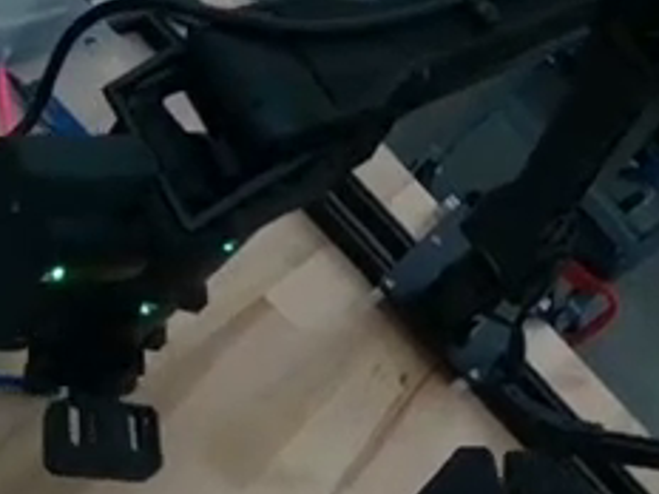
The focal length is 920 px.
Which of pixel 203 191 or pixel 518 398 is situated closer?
pixel 203 191

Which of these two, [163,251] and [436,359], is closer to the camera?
[163,251]

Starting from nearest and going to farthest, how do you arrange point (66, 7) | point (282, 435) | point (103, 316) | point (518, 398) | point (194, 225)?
point (194, 225) → point (103, 316) → point (282, 435) → point (66, 7) → point (518, 398)

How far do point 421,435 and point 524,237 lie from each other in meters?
0.179

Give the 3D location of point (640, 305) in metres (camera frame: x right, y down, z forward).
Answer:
(1.109, 0.207, 3.184)

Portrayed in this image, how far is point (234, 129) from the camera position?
14.96 inches

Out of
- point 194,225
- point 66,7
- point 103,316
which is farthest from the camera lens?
point 66,7

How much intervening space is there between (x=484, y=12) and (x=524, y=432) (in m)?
0.472

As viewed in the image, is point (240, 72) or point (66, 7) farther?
point (66, 7)

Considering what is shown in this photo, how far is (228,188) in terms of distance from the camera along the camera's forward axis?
38.3 centimetres

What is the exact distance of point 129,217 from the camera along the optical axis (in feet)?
1.251

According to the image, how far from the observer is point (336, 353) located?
0.733 m

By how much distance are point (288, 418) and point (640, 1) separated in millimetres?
362

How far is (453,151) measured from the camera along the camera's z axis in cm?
292.1

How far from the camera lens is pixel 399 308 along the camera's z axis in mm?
813

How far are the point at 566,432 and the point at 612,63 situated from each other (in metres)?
0.360

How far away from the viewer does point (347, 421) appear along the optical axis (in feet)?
2.274

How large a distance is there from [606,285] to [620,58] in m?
1.961

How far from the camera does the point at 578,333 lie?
2515 millimetres

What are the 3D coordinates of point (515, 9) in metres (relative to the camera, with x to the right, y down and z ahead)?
(0.088, -0.110, 0.436)

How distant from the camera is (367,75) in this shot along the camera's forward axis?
39.5 centimetres

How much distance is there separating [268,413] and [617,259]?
79.02 inches

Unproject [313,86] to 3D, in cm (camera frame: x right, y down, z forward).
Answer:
(-0.5, -6.4, 38.5)
